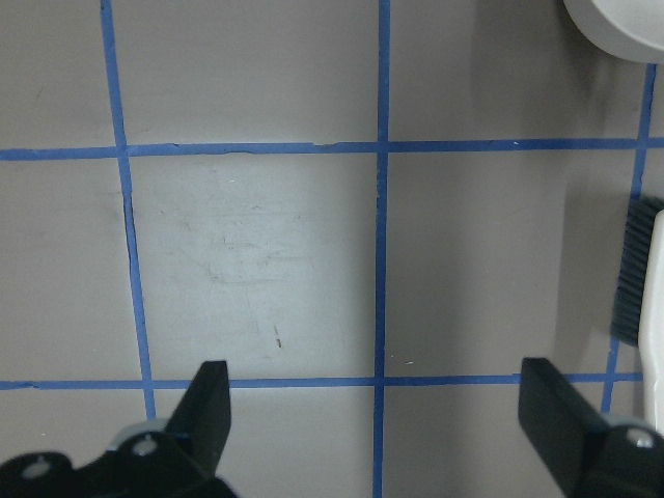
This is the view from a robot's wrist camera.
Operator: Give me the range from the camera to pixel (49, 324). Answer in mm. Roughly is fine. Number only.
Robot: 485
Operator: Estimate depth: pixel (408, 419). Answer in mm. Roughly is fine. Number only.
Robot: 513
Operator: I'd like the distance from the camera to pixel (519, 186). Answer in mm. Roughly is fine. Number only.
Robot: 456
